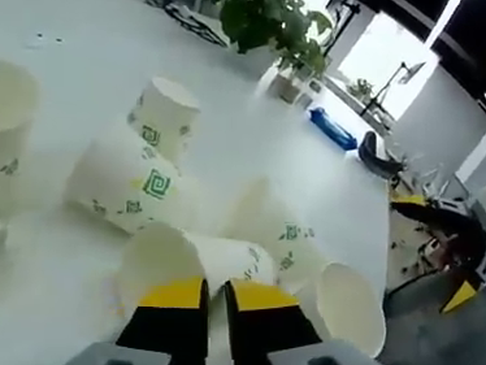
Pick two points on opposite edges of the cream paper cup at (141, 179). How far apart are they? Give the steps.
Real span ~ 5.6 cm
Opposite edges: (118, 227), (156, 151)
Apparent span = sqrt((156 - 118)**2 + (227 - 151)**2) = 85 px
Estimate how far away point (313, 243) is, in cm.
21.5
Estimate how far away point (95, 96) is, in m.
0.30
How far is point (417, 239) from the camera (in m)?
3.01
